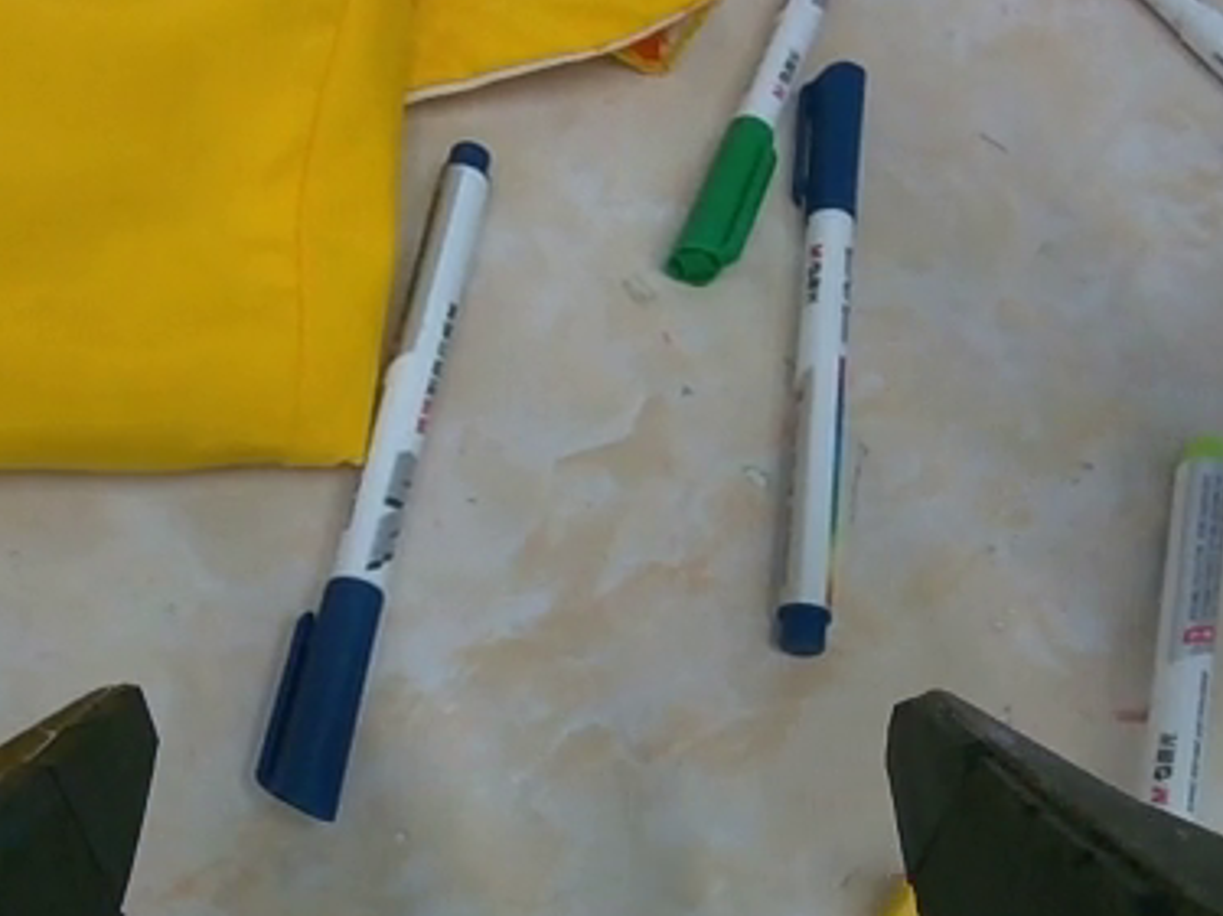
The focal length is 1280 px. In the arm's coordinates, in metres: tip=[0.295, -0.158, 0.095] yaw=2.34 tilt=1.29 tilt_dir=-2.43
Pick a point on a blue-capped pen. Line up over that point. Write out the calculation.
Blue-capped pen: pixel (314, 715)
Where the gripper would land: (441, 857)
Offset right in the picture: about -0.023 m
Offset up in the picture: about 0.021 m
Picture right, in the arm's axes = (cos(yaw), sin(yaw)) = (cos(2.34), sin(2.34)) = (-0.696, 0.718)
Picture up, in the arm's axes = (-sin(yaw), cos(yaw)) = (-0.718, -0.696)
Move = offset right * picture right + offset up * picture up = -0.023 * (-0.696, 0.718) + 0.021 * (-0.718, -0.696) = (0.001, -0.031) m
New position = tip + move = (0.295, -0.158) + (0.001, -0.031) = (0.296, -0.189) m
Length of the move = sqrt(0.001^2 + (-0.031)^2) = 0.031 m
Already lined up (within 0.02 m)? 0.031 >= 0.02, so no
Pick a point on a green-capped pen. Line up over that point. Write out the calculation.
Green-capped pen: pixel (728, 203)
Where the gripper would land: (441, 857)
Offset right in the picture: about 0.056 m
Offset up in the picture: about 0.137 m
Picture right, in the arm's axes = (cos(yaw), sin(yaw)) = (cos(2.34), sin(2.34)) = (-0.696, 0.718)
Picture up, in the arm's axes = (-sin(yaw), cos(yaw)) = (-0.718, -0.696)
Move = offset right * picture right + offset up * picture up = 0.056 * (-0.696, 0.718) + 0.137 * (-0.718, -0.696) = (-0.137, -0.055) m
New position = tip + move = (0.295, -0.158) + (-0.137, -0.055) = (0.158, -0.213) m
Length of the move = sqrt((-0.137)^2 + (-0.055)^2) = 0.148 m
Already lined up (within 0.02 m)? 0.148 >= 0.02, so no
